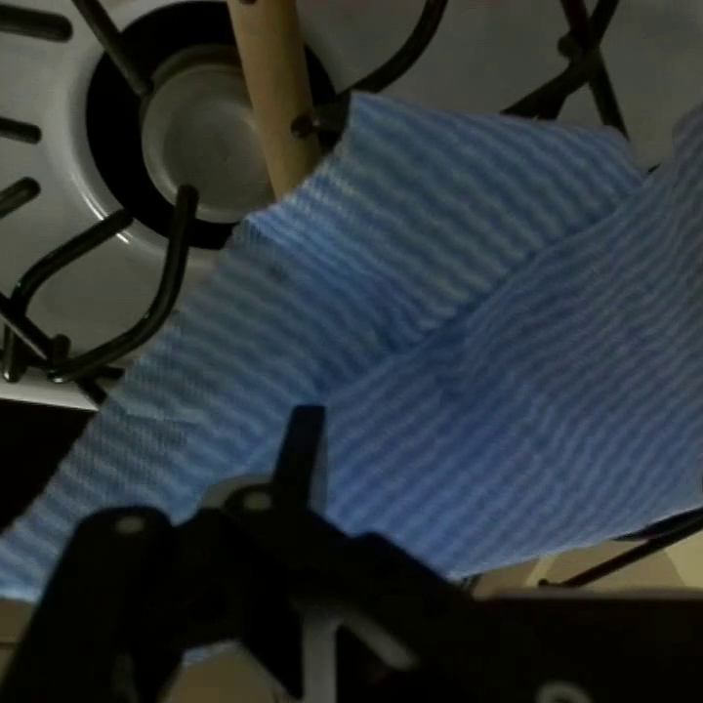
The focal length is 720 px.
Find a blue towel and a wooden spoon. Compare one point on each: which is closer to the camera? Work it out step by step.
Blue towel: at (532, 391), depth ≈ 17.6 cm
Wooden spoon: at (275, 92), depth ≈ 26.1 cm
Comparison: 17.6 < 26.1
Closer to the camera: blue towel
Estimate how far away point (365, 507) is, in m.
0.17
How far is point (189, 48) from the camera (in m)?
0.26
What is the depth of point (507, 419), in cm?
17.5
